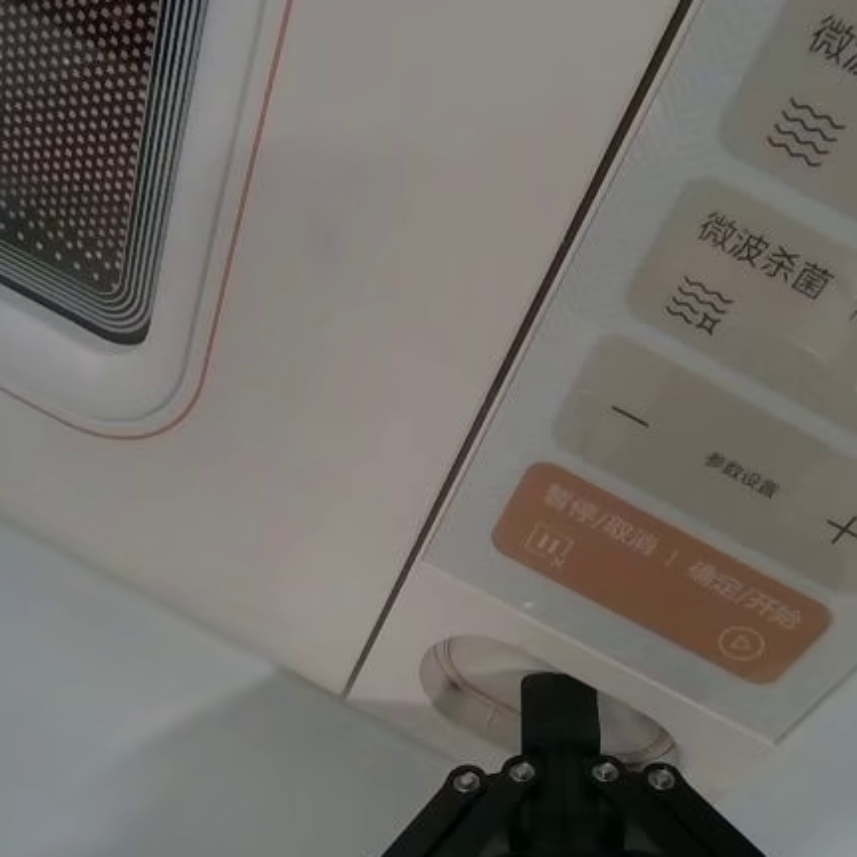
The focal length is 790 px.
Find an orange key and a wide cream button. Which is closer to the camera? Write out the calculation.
Orange key: at (657, 573), depth ≈ 13.9 cm
Wide cream button: at (462, 663), depth ≈ 16.4 cm
Comparison: 13.9 < 16.4
Closer: orange key
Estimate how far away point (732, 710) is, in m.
0.151
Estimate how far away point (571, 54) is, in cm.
10.3
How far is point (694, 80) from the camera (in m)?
0.100
